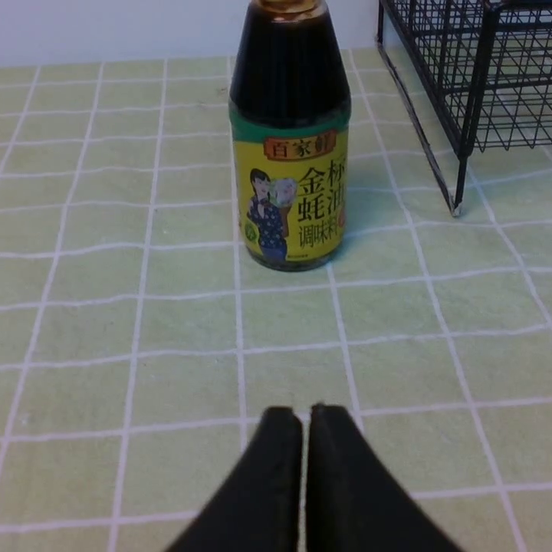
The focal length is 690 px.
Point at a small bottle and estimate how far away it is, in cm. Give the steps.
Location: (288, 90)
Endpoints: (232, 135), (347, 135)
Span in pixels = 347 - 232 = 115 px
Real span ≈ 5.3 cm
Depth = focal length × real span / span in pixels = 690 × 5.3 / 115 = 31.8 cm
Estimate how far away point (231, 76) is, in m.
0.538
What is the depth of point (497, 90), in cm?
51.8
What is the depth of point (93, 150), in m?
0.460
